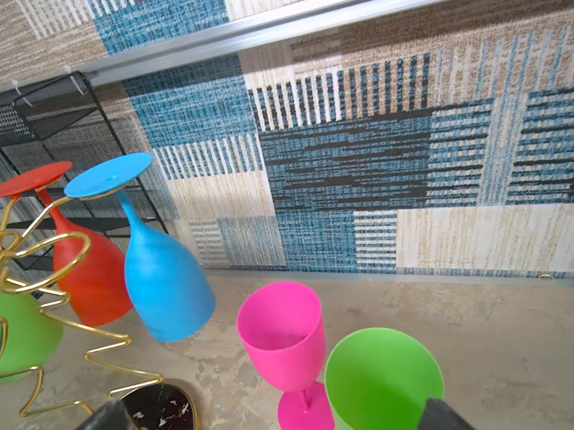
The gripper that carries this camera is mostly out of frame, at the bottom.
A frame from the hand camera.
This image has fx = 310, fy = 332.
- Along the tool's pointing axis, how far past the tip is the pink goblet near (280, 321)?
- 8.1 in
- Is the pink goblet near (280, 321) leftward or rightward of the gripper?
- Right
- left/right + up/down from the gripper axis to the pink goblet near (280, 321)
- 0.4 in right, 5.3 in down
